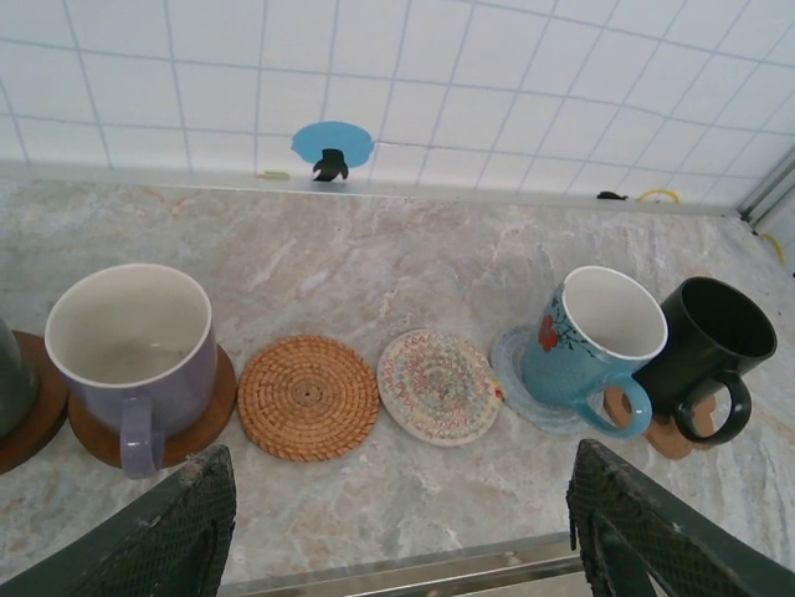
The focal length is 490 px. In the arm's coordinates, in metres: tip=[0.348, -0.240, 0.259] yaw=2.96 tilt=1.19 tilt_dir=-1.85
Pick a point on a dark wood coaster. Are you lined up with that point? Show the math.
Dark wood coaster: at (101, 440)
Going straight down, the gripper lands: below the picture
Gap right in the picture: about -0.144 m
Gap up in the picture: about 0.098 m
Picture right, in the arm's axes = (cos(yaw), sin(yaw)) = (cos(2.96), sin(2.96)) = (-0.984, 0.181)
Picture up, in the arm's axes = (-sin(yaw), cos(yaw)) = (-0.181, -0.984)
Move = gap right * picture right + gap up * picture up = -0.144 * (-0.984, 0.181) + 0.098 * (-0.181, -0.984) = (0.124, -0.122) m
Goal = tip + move = (0.348, -0.240) + (0.124, -0.122) = (0.472, -0.362) m
Length of the move = sqrt(0.124^2 + (-0.122)^2) = 0.174 m
Lined up (within 0.02 m)? 0.174 >= 0.02, so no
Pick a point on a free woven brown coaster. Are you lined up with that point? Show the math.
Free woven brown coaster: at (307, 394)
Going straight down, the gripper lands: below the picture
Gap right in the picture: about -0.015 m
Gap up in the picture: about 0.151 m
Picture right, in the arm's axes = (cos(yaw), sin(yaw)) = (cos(2.96), sin(2.96)) = (-0.984, 0.181)
Picture up, in the arm's axes = (-sin(yaw), cos(yaw)) = (-0.181, -0.984)
Move = gap right * picture right + gap up * picture up = -0.015 * (-0.984, 0.181) + 0.151 * (-0.181, -0.984) = (-0.013, -0.151) m
Goal = tip + move = (0.348, -0.240) + (-0.013, -0.151) = (0.335, -0.391) m
Length of the move = sqrt((-0.013)^2 + (-0.151)^2) = 0.152 m
Lined up (within 0.02 m)? 0.152 >= 0.02, so no
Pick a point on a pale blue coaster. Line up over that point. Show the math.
Pale blue coaster: at (553, 419)
Going straight down, the gripper lands: below the picture
Gap right in the picture: about 0.186 m
Gap up in the picture: about 0.148 m
Picture right, in the arm's axes = (cos(yaw), sin(yaw)) = (cos(2.96), sin(2.96)) = (-0.984, 0.181)
Picture up, in the arm's axes = (-sin(yaw), cos(yaw)) = (-0.181, -0.984)
Move = gap right * picture right + gap up * picture up = 0.186 * (-0.984, 0.181) + 0.148 * (-0.181, -0.984) = (-0.210, -0.112) m
Goal = tip + move = (0.348, -0.240) + (-0.210, -0.112) = (0.138, -0.352) m
Length of the move = sqrt((-0.210)^2 + (-0.112)^2) = 0.238 m
Lined up already (within 0.02 m)? 0.238 >= 0.02, so no
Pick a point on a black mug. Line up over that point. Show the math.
Black mug: at (702, 353)
Going straight down, the gripper lands: below the picture
Gap right in the picture: about 0.272 m
Gap up in the picture: about 0.169 m
Picture right, in the arm's axes = (cos(yaw), sin(yaw)) = (cos(2.96), sin(2.96)) = (-0.984, 0.181)
Picture up, in the arm's axes = (-sin(yaw), cos(yaw)) = (-0.181, -0.984)
Move = gap right * picture right + gap up * picture up = 0.272 * (-0.984, 0.181) + 0.169 * (-0.181, -0.984) = (-0.298, -0.117) m
Goal = tip + move = (0.348, -0.240) + (-0.298, -0.117) = (0.050, -0.357) m
Length of the move = sqrt((-0.298)^2 + (-0.117)^2) = 0.320 m
Lined up already (within 0.02 m)? 0.320 >= 0.02, so no
